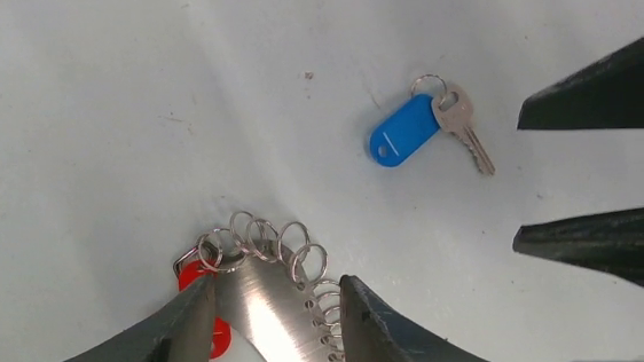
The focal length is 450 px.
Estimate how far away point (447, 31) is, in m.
0.236
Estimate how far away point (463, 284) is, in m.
0.241
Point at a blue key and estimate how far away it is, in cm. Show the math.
Location: (410, 126)
Opposite edges: (392, 115), (418, 146)
Apparent size = √((418 - 392)² + (146 - 115)²) = 40 px
True size ≈ 2.1 cm
Distance = focal length × true size / apparent size = 450 × 2.1 / 40 = 23.6 cm
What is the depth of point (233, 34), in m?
0.216
